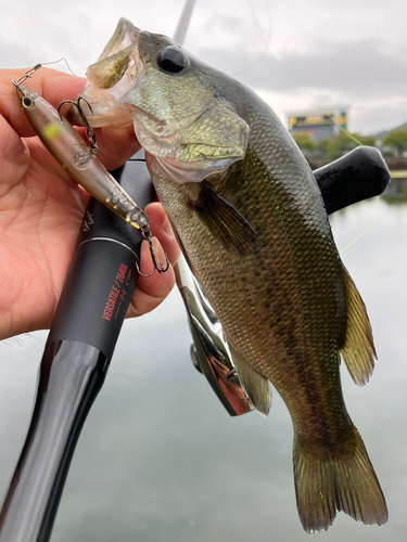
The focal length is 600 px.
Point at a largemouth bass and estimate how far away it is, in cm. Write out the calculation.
Position in the image: (253, 254)
Endpoints: (123, 20), (383, 523)
Apparent span = sqrt((383 - 123)^2 + (523 - 20)^2) = 566 px
Real span: about 23.6 cm
Depth = focal length * real span / apparent span = 600 * 23.6 / 566 = 25.0 cm
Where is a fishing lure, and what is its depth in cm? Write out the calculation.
Position in the image: (81, 159)
Endpoints: (18, 79), (168, 266)
Apparent span = sqrt((168 - 18)^2 + (266 - 79)^2) = 240 px
Real span: about 9.6 cm
Depth = focal length * real span / apparent span = 600 * 9.6 / 240 = 24.0 cm
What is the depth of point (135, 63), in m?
0.237
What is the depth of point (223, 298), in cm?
25.6
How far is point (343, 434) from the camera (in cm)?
27.5
